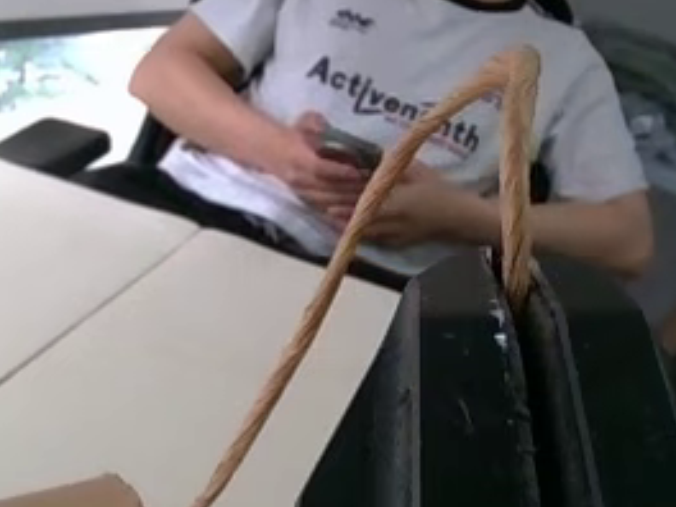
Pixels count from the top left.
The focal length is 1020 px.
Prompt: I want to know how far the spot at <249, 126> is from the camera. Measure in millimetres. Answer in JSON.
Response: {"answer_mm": 1086}

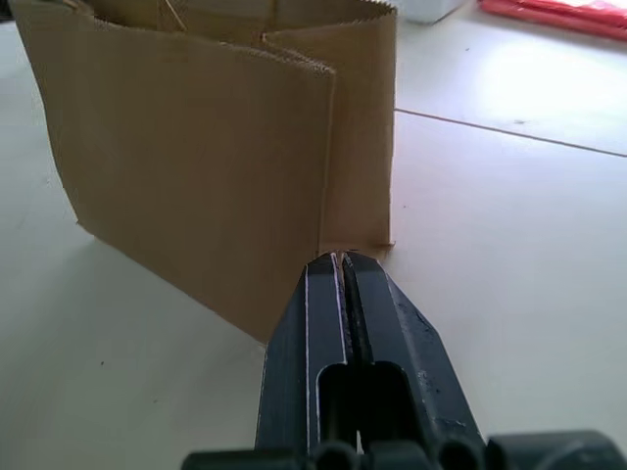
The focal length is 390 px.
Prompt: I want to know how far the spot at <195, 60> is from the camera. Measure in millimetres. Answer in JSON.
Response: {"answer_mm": 117}

